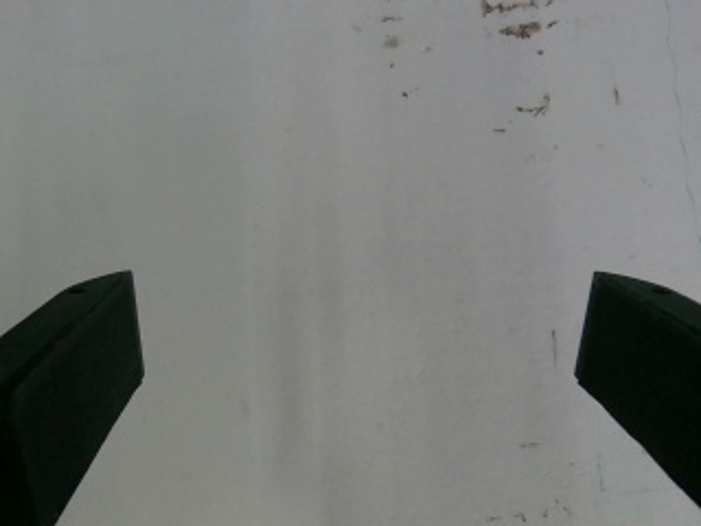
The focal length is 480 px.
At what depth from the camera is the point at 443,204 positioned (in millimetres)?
196

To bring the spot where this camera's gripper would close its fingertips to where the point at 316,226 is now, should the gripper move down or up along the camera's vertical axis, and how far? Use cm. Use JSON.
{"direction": "up", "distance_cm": 2.1}

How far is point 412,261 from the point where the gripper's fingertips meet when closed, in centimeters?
8.5

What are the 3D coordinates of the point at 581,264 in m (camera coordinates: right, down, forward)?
(0.093, 0.000, 0.199)

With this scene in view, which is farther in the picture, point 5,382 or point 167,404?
point 167,404

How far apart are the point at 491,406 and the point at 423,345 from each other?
0.036 meters

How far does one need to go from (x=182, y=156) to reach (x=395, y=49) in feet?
0.321

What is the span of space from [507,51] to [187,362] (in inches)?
7.17

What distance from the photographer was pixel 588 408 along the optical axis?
0.196 metres

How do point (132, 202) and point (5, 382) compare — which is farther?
point (132, 202)

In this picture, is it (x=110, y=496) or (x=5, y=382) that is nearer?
(x=5, y=382)

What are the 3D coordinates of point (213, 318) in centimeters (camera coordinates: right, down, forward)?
(-5.5, 2.2, 18.6)

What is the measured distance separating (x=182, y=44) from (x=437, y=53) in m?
0.105

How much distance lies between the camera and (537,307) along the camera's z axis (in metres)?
0.197

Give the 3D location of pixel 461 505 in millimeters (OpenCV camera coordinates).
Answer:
(43, 95, 190)

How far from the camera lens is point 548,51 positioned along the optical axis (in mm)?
203

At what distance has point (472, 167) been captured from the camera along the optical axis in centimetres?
19.8

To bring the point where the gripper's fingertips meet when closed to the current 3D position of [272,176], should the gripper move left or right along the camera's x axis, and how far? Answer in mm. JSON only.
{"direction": "left", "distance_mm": 32}

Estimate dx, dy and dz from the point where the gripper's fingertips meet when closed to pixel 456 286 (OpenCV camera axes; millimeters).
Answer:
(42, 3, 82)

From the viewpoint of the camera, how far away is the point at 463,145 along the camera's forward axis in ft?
0.649

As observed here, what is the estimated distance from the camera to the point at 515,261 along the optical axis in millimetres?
197

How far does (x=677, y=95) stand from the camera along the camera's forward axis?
0.676 feet

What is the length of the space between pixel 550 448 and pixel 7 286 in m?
0.226

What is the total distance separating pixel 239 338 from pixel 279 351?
0.054ft

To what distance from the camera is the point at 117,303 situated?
0.084 meters
